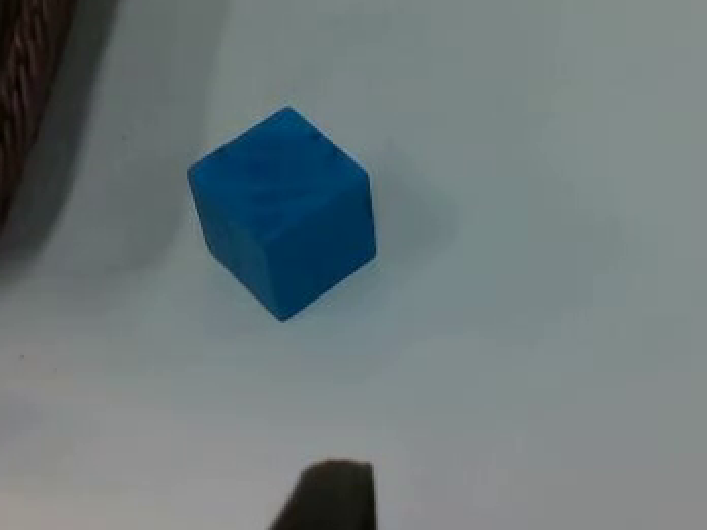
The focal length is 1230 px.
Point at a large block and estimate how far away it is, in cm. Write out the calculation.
Location: (281, 210)
Endpoints: (235, 138), (339, 281)
Size in pixels = sqrt((339 - 235)**2 + (281 - 138)**2) = 177 px
Physical size ~ 6.7 cm
Depth = focal length * physical size / size in pixels = 1230 * 6.7 / 177 = 46.6 cm
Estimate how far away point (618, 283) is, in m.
0.47
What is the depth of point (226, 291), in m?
0.48
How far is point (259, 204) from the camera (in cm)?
44.1
